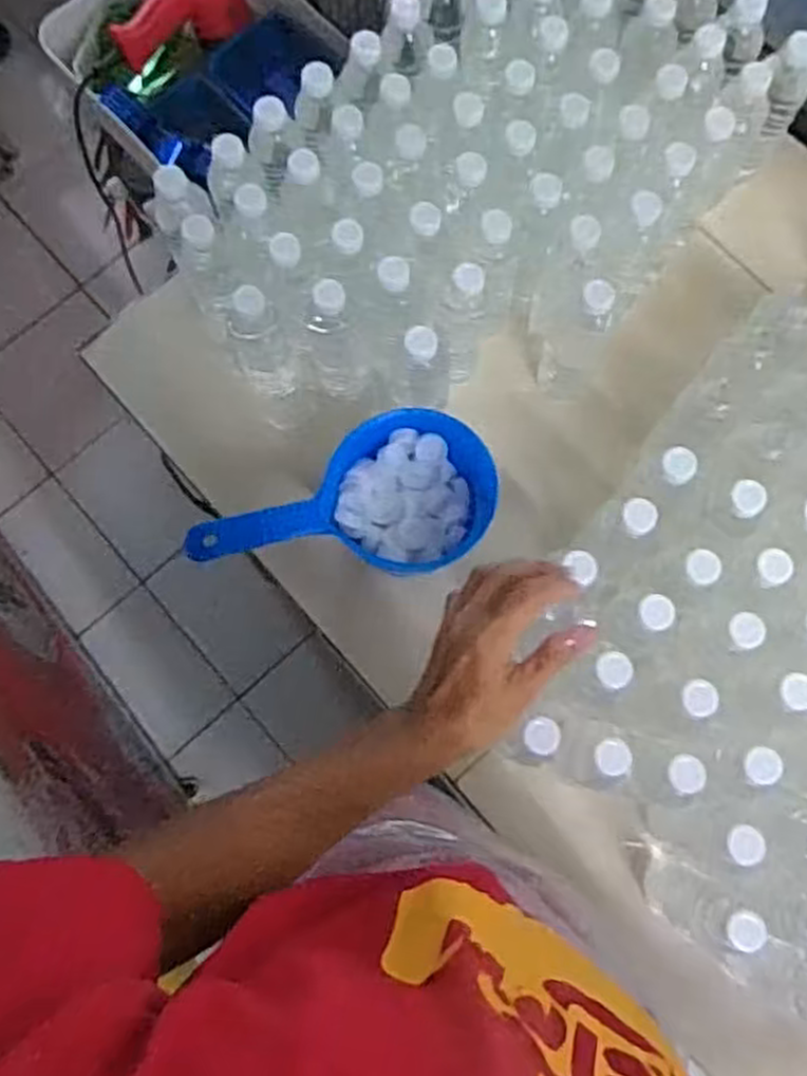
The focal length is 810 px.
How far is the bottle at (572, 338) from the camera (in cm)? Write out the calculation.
Opposite edges: (604, 279), (548, 392)
Real span ≈ 11.8 cm
Span in the image = √((604 - 548)² + (392 - 279)²) = 126 px
Distance = focal length · real span / span in the image = 810 · 11.8 / 126 = 75.9 cm
